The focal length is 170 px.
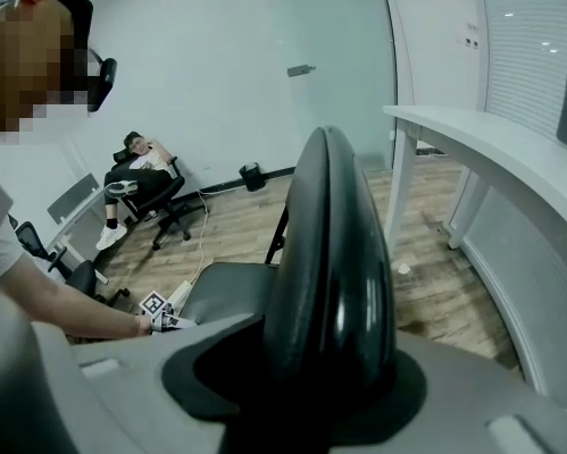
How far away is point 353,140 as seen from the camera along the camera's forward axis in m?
1.455

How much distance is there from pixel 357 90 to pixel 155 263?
2.346 metres

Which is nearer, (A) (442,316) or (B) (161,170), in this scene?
(A) (442,316)

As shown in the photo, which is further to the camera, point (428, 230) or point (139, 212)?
point (139, 212)

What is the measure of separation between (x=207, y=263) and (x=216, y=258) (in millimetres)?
79

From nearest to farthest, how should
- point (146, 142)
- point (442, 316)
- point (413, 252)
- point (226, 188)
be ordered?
point (442, 316)
point (413, 252)
point (146, 142)
point (226, 188)

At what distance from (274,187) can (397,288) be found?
1473 mm

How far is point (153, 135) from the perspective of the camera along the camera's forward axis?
5.195 ft

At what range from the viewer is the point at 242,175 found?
5.952ft

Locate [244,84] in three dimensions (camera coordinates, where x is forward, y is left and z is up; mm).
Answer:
(1288, 362, 1287)

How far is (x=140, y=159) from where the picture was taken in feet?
4.649

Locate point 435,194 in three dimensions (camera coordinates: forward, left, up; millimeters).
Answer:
(1127, -1271, 284)

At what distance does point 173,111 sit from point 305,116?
1349 mm

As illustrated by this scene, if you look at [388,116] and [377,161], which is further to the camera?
[377,161]

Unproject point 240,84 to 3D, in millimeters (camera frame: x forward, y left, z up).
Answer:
(1286, 404, 1289)

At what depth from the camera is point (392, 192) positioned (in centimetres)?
57.9

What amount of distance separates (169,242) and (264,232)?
1.031 meters

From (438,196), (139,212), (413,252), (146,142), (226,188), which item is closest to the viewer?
(413,252)

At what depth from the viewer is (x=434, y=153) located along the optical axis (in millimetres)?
1615

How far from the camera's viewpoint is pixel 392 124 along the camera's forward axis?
1289 mm

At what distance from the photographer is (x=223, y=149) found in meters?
1.731

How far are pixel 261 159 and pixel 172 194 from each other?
0.969 meters

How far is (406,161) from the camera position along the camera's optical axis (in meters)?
0.461
